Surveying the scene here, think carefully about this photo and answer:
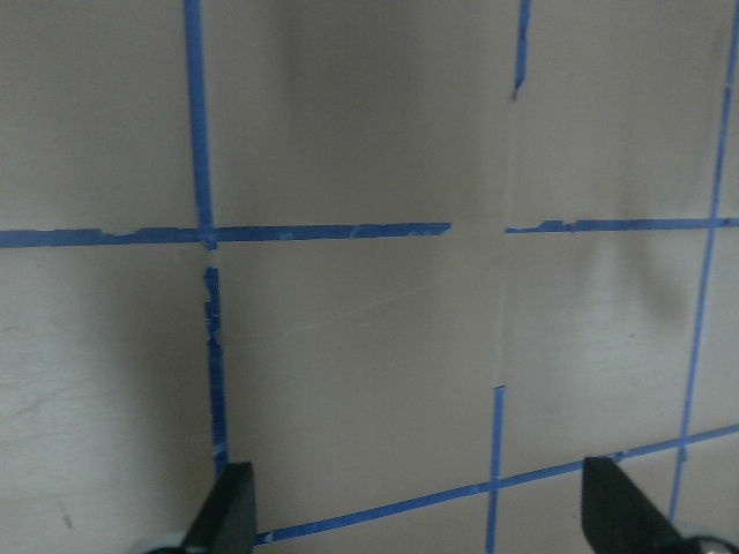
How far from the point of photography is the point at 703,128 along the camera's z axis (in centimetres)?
51.1

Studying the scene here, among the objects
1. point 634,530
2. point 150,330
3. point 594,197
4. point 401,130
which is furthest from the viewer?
point 594,197

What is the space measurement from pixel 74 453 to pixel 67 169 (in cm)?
19.1

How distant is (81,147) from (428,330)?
282 mm

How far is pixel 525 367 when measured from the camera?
1.626 ft

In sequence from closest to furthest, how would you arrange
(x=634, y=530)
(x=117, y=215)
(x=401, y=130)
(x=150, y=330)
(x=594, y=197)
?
(x=634, y=530), (x=117, y=215), (x=150, y=330), (x=401, y=130), (x=594, y=197)

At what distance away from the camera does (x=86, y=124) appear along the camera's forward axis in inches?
12.87

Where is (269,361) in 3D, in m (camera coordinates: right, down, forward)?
(-0.081, 0.063, 0.404)

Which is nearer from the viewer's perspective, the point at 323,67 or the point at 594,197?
the point at 323,67

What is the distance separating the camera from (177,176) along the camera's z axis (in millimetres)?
352

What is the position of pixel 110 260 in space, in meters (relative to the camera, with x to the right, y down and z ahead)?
(-0.173, -0.011, 0.349)

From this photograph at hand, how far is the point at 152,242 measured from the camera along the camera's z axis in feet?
1.169

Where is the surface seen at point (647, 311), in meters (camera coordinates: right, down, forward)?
(0.268, 0.034, 0.537)

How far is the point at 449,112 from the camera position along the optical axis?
1.352 feet

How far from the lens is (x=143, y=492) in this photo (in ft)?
1.282

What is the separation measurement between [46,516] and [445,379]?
311 millimetres

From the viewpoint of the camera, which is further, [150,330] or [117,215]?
[150,330]

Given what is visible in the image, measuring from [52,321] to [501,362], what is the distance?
35.2cm

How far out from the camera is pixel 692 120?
0.503 meters

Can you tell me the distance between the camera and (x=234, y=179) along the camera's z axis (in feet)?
1.201

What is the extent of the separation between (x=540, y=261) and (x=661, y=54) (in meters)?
0.210

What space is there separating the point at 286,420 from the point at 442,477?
16.2 centimetres
